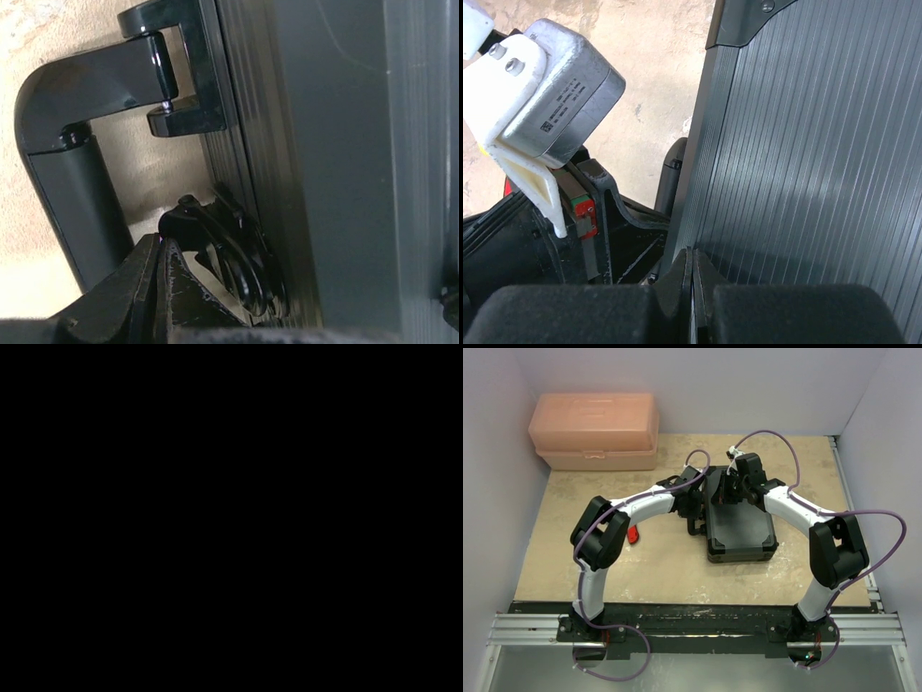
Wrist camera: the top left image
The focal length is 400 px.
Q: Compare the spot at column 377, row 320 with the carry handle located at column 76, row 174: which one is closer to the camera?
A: spot at column 377, row 320
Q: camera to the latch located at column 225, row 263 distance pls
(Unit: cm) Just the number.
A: 12
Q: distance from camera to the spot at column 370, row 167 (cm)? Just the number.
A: 7
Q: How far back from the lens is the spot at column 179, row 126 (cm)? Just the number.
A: 11
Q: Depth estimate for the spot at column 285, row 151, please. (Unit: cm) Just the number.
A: 8
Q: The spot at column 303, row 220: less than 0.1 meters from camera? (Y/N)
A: Y
